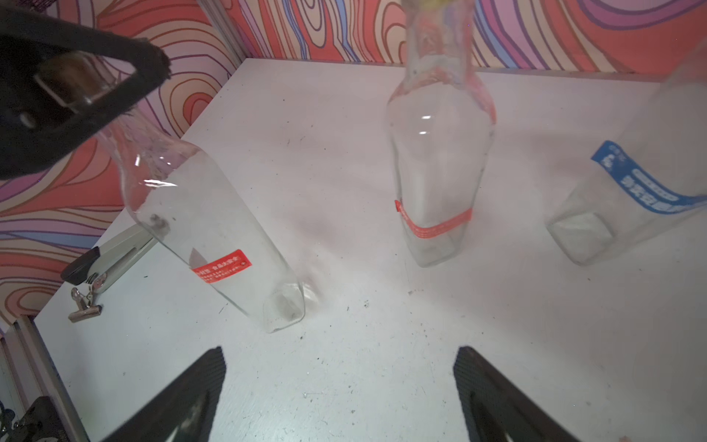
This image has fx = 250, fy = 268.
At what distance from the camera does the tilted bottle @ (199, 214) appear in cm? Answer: 17.7 centimetres
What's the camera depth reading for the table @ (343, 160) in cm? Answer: 41.4 centimetres
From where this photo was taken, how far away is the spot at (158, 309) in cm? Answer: 39.0 centimetres
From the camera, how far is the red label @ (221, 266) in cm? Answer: 20.4 centimetres
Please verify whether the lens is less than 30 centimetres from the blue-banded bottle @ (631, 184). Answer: yes
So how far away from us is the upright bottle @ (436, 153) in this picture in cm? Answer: 14.9 centimetres
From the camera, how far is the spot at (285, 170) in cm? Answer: 44.4 centimetres
